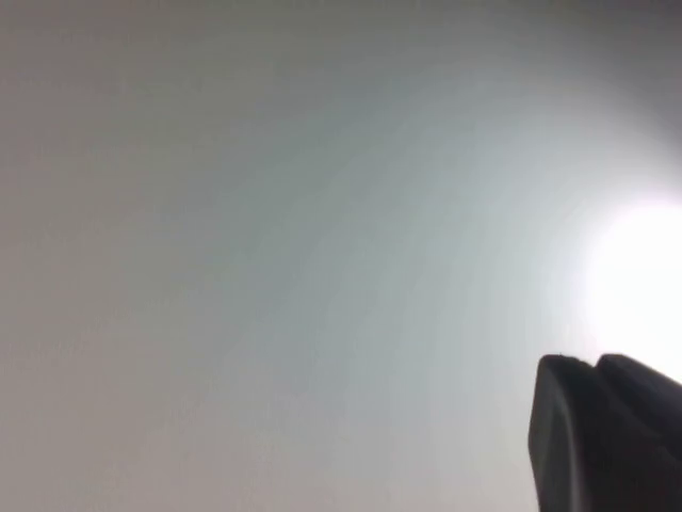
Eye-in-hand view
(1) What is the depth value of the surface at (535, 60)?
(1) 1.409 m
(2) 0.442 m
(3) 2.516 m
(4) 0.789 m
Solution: 4
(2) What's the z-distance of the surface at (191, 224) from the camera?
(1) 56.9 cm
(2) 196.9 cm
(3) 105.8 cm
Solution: 1
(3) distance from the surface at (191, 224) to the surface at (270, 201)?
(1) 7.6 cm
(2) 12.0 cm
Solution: 1
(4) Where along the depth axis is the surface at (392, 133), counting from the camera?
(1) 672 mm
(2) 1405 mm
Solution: 1
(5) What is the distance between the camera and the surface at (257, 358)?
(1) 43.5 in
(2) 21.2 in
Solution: 2
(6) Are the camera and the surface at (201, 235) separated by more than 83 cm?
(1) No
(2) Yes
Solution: 1
